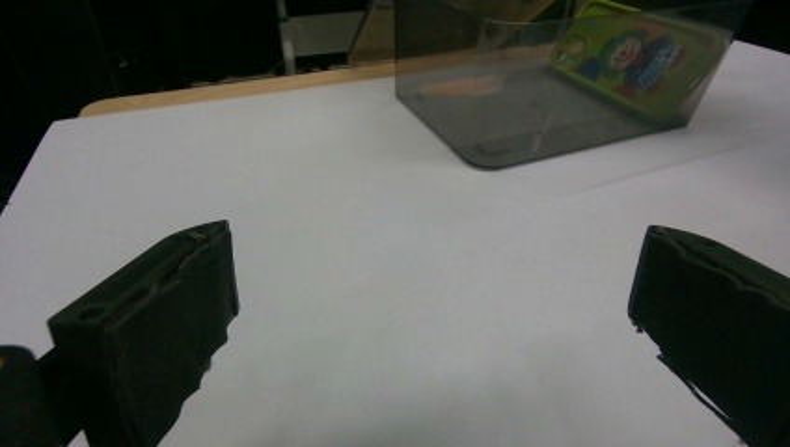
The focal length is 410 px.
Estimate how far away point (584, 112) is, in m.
0.29
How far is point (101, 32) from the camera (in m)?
1.11
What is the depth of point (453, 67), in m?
0.28
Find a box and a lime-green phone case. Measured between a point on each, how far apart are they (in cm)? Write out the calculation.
Box: at (535, 79), depth: about 25.3 cm
Lime-green phone case: at (643, 56), depth: about 27.6 cm
Offset across the image: about 8.6 cm
Depth offset = 27.6 - 25.3 = 2.3 cm
Distance = sqrt(offset across the image^2 + depth offset^2) = sqrt(8.6^2 + 2.3^2) = 8.9 cm
